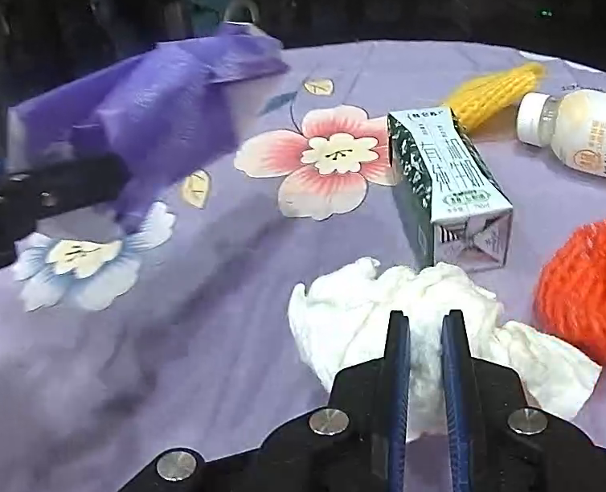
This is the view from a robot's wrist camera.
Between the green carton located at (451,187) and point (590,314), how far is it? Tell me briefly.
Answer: Straight line: 0.102 m.
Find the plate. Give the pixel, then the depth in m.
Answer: No plate in view, so I can't say.
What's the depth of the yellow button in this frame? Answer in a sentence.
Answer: There isn't a yellow button in this view.
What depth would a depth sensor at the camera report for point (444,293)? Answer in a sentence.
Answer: That's 0.139 m.
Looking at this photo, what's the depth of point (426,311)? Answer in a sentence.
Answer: The camera is 0.138 m from point (426,311).
